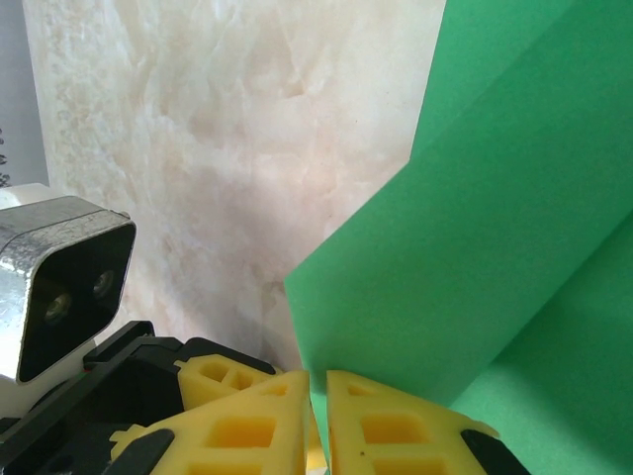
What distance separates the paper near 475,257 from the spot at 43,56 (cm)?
48.6 cm or so.
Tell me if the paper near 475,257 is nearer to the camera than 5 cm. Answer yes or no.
No.
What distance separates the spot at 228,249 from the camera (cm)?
About 18.2 cm.
